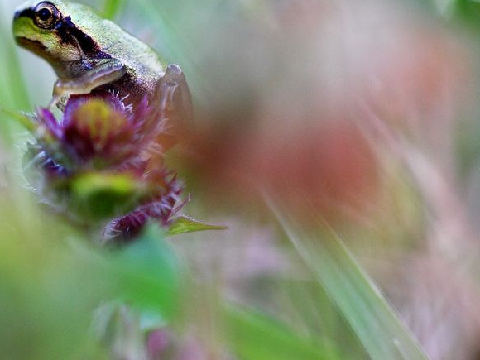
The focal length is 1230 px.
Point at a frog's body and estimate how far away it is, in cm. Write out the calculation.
Pixel: (98, 55)
Edge pixels: (14, 14), (189, 101)
Apparent span = √((189 - 14)² + (101 - 14)²) = 195 px
Physical span ≈ 1.8 cm
Distance = focal length · physical span / apparent span = 1230 · 1.8 / 195 = 11.4 cm
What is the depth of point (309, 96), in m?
0.109
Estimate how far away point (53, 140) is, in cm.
9.2
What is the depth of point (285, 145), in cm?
10.2
